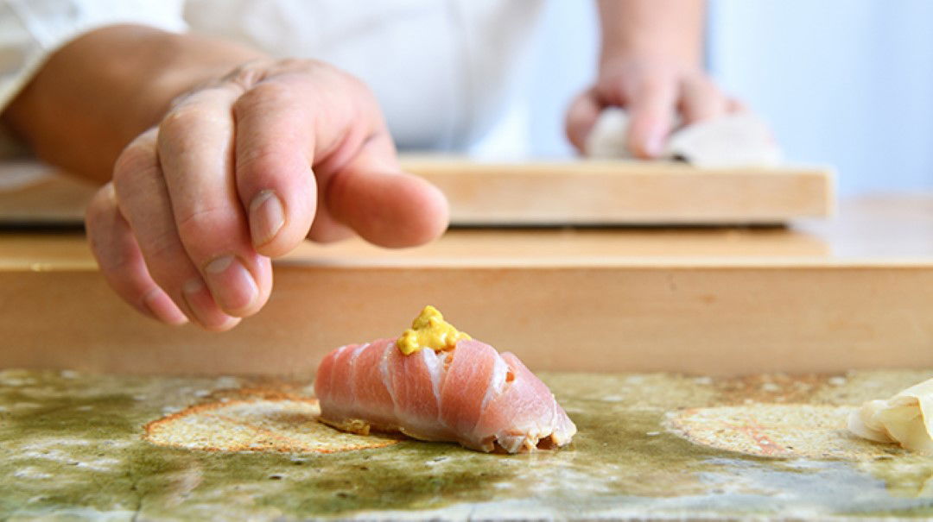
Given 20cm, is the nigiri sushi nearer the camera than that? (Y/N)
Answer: N
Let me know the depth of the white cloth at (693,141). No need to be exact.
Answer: around 68cm
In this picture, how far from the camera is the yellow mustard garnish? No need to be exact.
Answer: around 40cm
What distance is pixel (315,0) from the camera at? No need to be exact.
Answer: around 78cm
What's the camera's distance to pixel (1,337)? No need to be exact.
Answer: around 49cm
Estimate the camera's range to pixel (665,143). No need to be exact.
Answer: around 71cm
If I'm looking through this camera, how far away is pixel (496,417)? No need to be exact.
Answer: around 38cm
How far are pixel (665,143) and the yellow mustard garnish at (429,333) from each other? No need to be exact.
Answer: around 33cm
